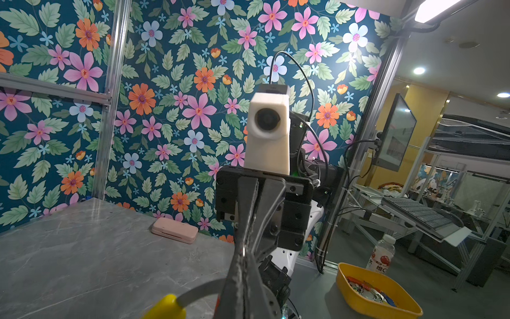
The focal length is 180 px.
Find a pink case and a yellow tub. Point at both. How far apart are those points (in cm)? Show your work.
Pink case: at (175, 229), depth ≈ 68.3 cm
Yellow tub: at (377, 293), depth ≈ 67.8 cm
Gap across the image ≈ 80.5 cm
Depth gap = 68.3 − 67.8 = 0.5 cm
Distance = √(gap across the image² + depth gap²) = √(80.5² + 0.5²) = 80.5 cm
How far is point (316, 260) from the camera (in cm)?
75.1
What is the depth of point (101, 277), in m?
0.463
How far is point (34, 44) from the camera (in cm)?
47.8
